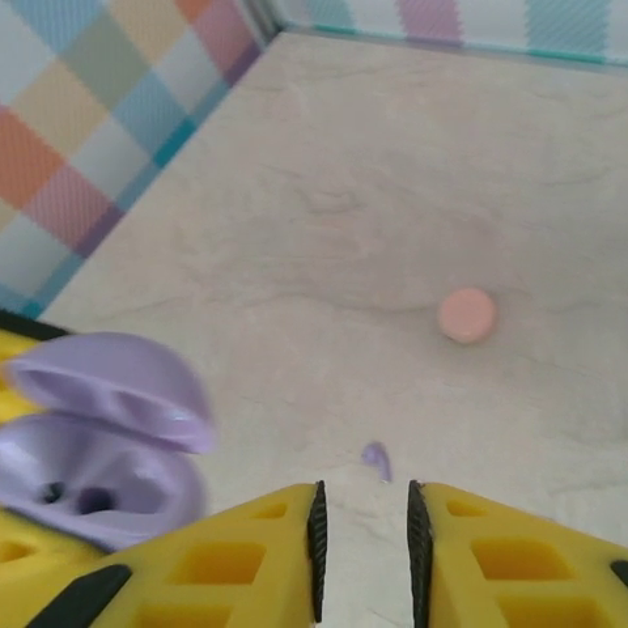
First claim: the lid is closer to the camera than the salmon-pink disc. Second claim: the salmon-pink disc is closer to the camera than the lid. Which should be accepted, the first claim or the second claim?
The first claim.

To list the salmon-pink disc after the lid when naming things across the image from one edge to the other, which edge, left or right, do you begin at?
Left.

From the camera's viewpoint, should the lid be moved left or right to close the sideways gap to the salmon-pink disc?
Right.

